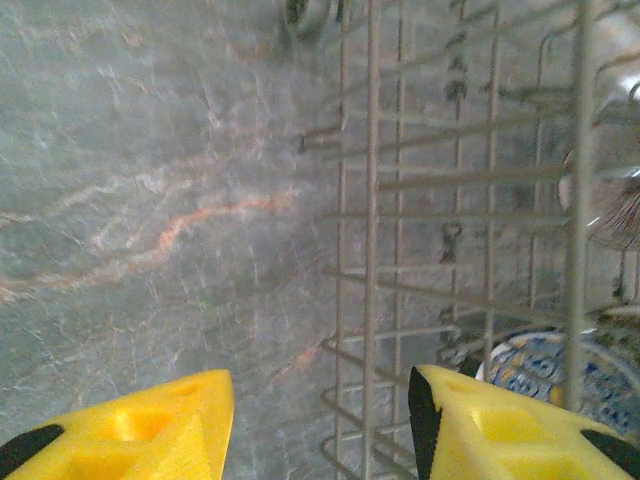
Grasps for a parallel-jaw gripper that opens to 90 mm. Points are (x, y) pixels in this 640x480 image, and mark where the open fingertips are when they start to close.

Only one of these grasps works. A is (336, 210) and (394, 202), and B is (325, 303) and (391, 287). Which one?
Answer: B

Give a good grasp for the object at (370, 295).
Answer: [[339, 276], [381, 263]]

